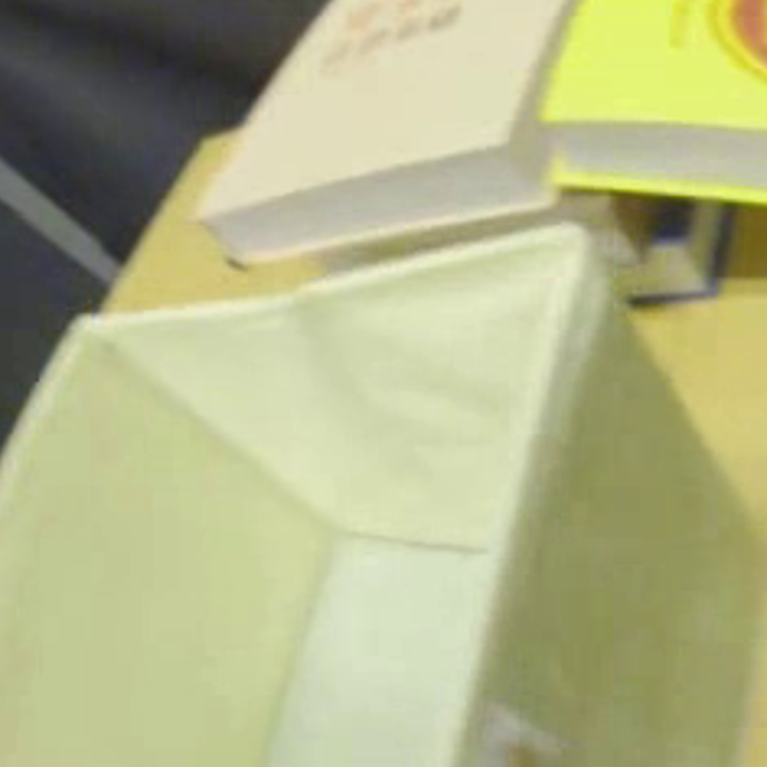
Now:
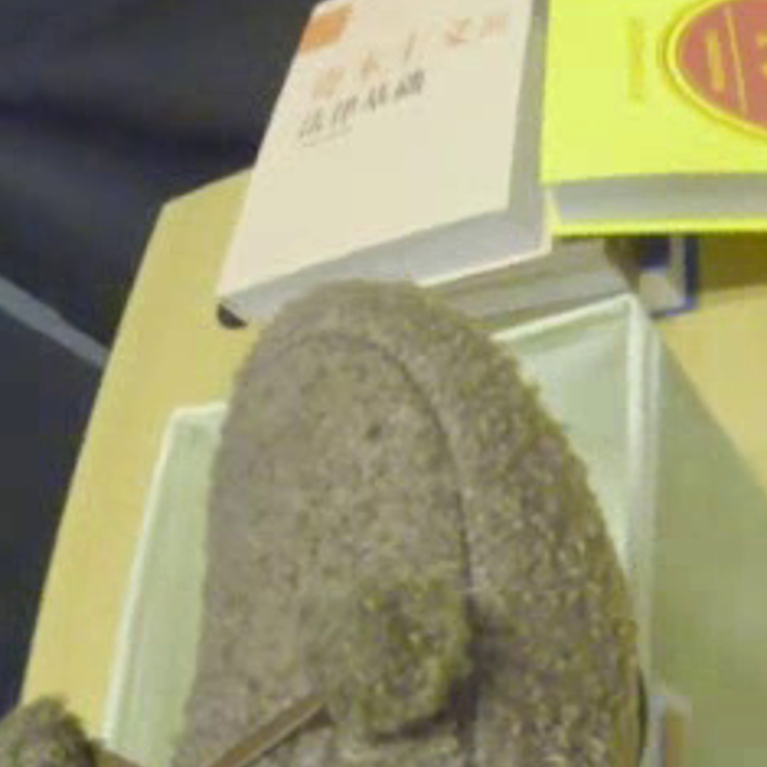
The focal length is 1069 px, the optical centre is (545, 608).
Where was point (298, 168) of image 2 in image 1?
[311, 94]
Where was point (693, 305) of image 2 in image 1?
[713, 291]
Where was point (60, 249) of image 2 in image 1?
[98, 170]
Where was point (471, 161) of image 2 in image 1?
[482, 95]
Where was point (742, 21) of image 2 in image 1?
out of view
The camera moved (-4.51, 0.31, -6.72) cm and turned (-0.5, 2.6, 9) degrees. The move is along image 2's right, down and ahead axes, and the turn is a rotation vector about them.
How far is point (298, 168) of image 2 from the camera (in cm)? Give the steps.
Match in image 1: (311, 94)
Lens distortion: too large to triangulate
Depth by eye ~ 50.0 cm
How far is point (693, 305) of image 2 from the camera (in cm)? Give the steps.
Match in image 1: (713, 291)
Lens distortion: too large to triangulate
Depth by eye ~ 50.7 cm
